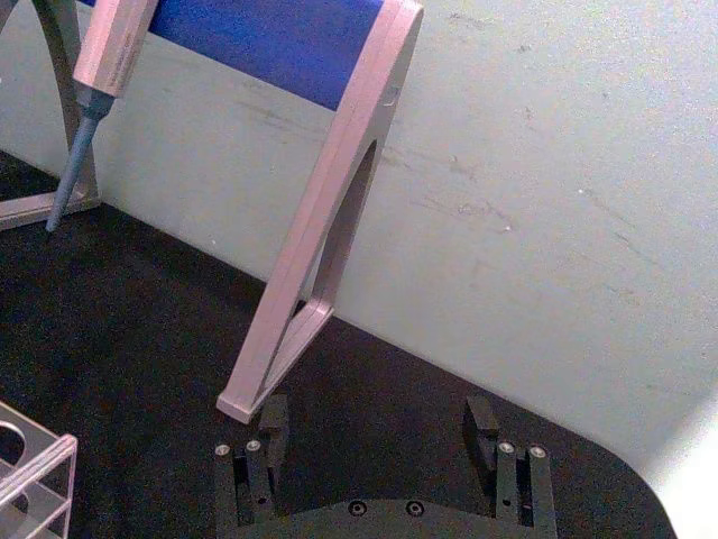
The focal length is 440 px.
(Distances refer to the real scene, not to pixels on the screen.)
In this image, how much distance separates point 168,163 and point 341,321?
0.238 m

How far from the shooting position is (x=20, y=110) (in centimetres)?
47.9

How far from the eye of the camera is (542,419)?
1.364 ft

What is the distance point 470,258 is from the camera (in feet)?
1.309

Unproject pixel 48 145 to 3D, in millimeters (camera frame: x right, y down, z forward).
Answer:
(-341, -138, 484)

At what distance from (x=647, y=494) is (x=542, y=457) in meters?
0.346

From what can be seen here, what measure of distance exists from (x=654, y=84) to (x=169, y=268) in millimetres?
427

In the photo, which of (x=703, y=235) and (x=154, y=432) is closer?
(x=154, y=432)

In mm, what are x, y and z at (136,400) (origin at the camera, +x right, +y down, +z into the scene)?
(-141, 84, 281)

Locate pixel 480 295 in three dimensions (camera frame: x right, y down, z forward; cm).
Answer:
(11.4, 2.4, 40.7)

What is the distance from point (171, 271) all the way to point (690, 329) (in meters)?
0.462

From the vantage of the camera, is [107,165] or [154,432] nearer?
[154,432]

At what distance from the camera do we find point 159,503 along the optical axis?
0.234 metres

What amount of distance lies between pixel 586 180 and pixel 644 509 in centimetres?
27.7

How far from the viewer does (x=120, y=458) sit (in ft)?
0.808

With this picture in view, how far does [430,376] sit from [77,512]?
0.932 feet

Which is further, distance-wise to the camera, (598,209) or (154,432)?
(598,209)

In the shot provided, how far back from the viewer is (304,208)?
0.268 metres

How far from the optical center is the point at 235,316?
39.1cm

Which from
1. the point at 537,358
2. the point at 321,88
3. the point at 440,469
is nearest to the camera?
the point at 321,88

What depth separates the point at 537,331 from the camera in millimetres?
404

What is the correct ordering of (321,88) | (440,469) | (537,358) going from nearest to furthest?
(321,88) < (440,469) < (537,358)

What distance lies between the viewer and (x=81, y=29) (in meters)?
0.412
